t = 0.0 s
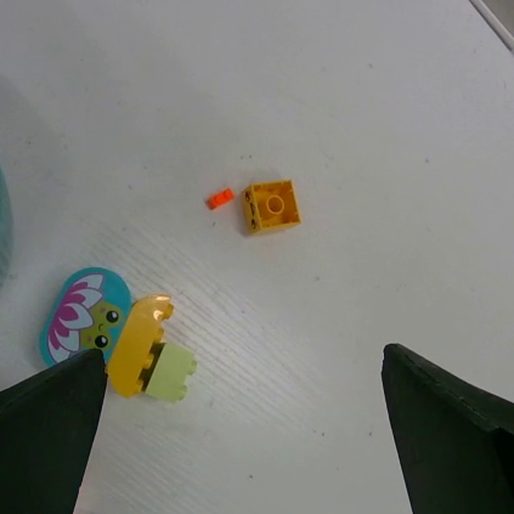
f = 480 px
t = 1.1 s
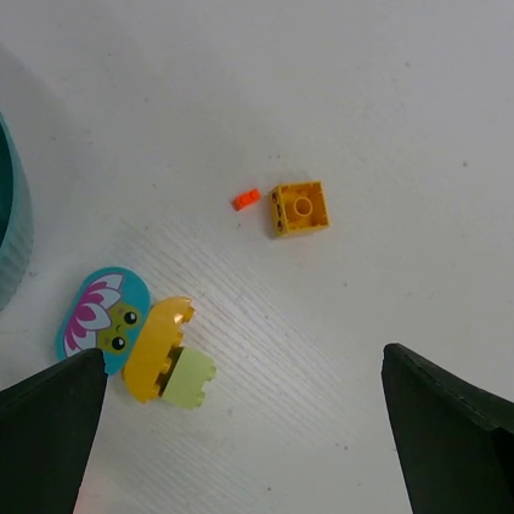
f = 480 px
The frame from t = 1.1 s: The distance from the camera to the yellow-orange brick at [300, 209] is 12.7 inches.
